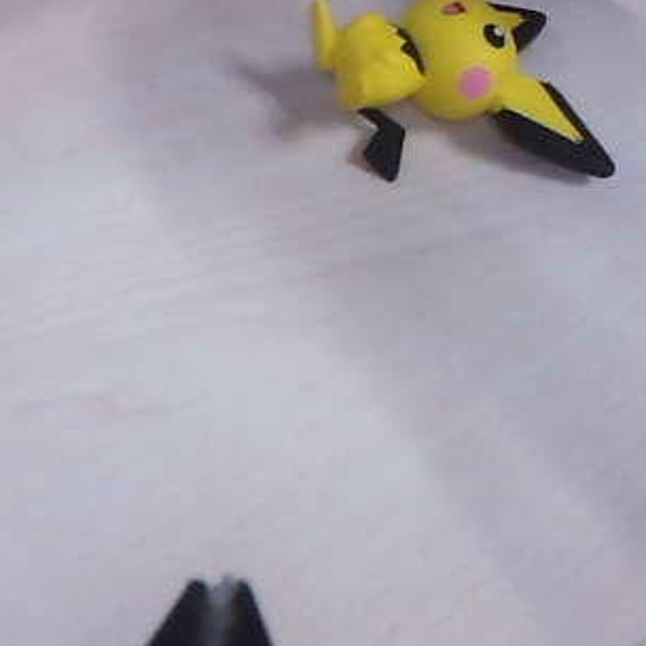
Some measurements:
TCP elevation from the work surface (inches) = 2.8
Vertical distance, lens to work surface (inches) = 6.6
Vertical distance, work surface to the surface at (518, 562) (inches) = 0.0
